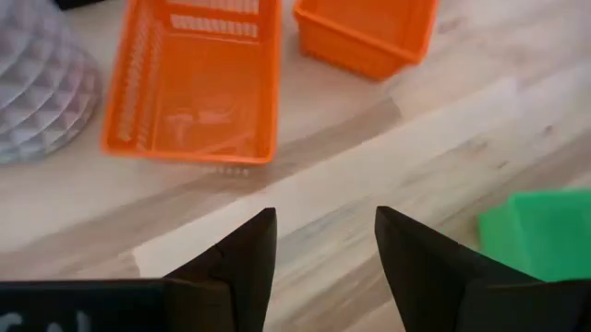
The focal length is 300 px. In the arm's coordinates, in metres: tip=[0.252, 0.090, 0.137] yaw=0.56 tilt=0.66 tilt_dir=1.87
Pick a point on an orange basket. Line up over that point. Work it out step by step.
Orange basket: at (384, 49)
Where the gripper would land: (276, 241)
Offset right in the image ≈ 0.078 m
Offset up in the image ≈ 0.149 m
Image right, in the arm's axes = (cos(yaw), sin(yaw)) = (cos(0.56), sin(0.56)) = (0.847, 0.531)
Image up, in the arm's axes = (-sin(yaw), cos(yaw)) = (-0.531, 0.847)
Move = offset right · image right + offset up · image up = 0.078 · (0.847, 0.531) + 0.149 · (-0.531, 0.847) = (-0.013, 0.168) m
New position = tip + move = (0.252, 0.090) + (-0.013, 0.168) = (0.239, 0.258) m
Distance to move = √((-0.013)² + 0.168²) = 0.169 m
Lined up to begin with (within 0.02 m)? 0.169 ≥ 0.02, so no
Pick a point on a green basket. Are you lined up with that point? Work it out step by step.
Green basket: at (534, 231)
Where the gripper would land: (276, 241)
Offset right in the image ≈ 0.251 m
Offset up in the image ≈ 0.010 m
Image right, in the arm's axes = (cos(yaw), sin(yaw)) = (cos(0.56), sin(0.56)) = (0.847, 0.531)
Image up, in the arm's axes = (-sin(yaw), cos(yaw)) = (-0.531, 0.847)
Move = offset right · image right + offset up · image up = 0.251 · (0.847, 0.531) + 0.010 · (-0.531, 0.847) = (0.207, 0.142) m
New position = tip + move = (0.252, 0.090) + (0.207, 0.142) = (0.459, 0.232) m
Distance to move = √(0.207² + 0.142²) = 0.251 m
Lined up (within 0.02 m)? 0.251 ≥ 0.02, so no
